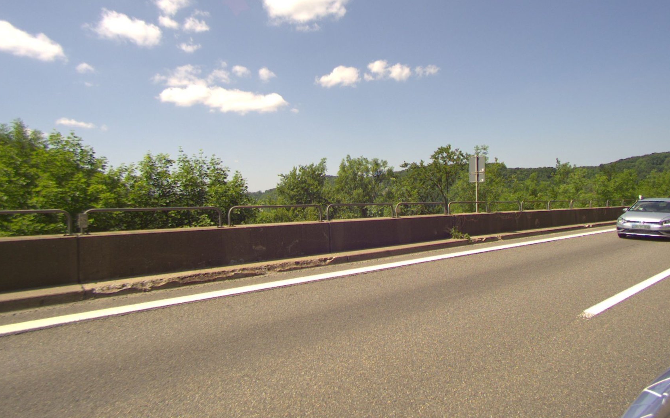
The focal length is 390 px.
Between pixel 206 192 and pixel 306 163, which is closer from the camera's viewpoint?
pixel 206 192

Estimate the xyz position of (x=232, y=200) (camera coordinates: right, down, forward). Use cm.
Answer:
(-362, -30, 1400)

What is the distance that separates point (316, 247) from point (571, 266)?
552cm

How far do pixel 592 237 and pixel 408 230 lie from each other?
7.43 m

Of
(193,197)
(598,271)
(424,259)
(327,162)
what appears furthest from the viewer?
(327,162)

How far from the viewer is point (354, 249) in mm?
9692

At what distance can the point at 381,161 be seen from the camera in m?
30.4

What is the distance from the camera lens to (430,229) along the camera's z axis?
38.4ft

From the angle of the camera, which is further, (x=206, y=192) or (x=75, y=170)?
(x=206, y=192)

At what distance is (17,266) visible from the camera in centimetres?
573

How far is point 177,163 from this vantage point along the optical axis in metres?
14.4

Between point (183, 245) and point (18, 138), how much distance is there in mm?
9356

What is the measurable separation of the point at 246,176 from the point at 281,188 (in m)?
7.95

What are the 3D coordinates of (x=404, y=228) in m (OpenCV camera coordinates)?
(1.95, 0.52, 11.00)

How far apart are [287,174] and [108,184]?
13.0 m

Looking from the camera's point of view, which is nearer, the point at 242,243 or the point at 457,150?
the point at 242,243

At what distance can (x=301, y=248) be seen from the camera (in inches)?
347

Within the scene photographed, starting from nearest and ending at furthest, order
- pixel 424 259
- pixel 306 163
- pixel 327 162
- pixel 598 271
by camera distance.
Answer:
pixel 598 271 → pixel 424 259 → pixel 306 163 → pixel 327 162

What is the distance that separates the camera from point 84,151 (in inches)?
461

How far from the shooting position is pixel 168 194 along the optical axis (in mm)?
13477

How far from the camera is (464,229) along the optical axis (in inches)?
504

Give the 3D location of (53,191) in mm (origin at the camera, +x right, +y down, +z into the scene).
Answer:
(-8355, -494, 11802)

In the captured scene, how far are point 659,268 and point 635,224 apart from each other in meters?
6.67
